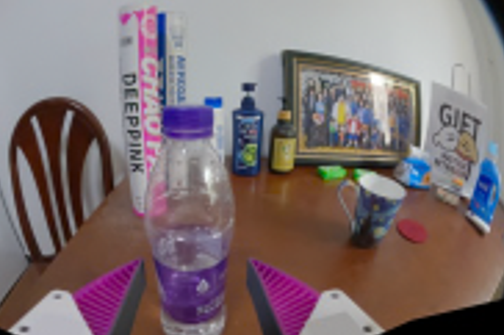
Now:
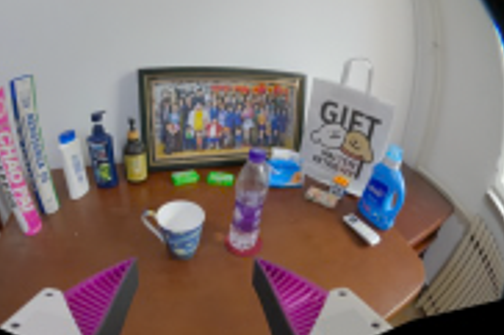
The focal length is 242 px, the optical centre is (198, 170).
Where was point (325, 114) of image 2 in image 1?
[443, 117]
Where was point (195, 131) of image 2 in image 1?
[338, 125]
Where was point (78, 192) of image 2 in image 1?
[215, 174]
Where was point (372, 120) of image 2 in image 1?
[476, 121]
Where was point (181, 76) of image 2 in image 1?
[324, 65]
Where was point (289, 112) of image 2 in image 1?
[409, 117]
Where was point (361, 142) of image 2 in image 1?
[469, 143]
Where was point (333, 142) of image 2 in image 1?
[450, 145]
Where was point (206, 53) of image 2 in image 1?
[342, 49]
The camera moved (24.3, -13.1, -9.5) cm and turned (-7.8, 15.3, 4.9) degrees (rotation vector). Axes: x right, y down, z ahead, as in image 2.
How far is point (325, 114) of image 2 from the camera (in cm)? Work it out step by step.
Same point in image 1: (443, 117)
Lens distortion: too large to triangulate
Estimated depth ≈ 70.5 cm
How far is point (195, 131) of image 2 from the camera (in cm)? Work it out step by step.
Same point in image 1: (338, 125)
Lens distortion: too large to triangulate
Estimated depth ≈ 81.1 cm
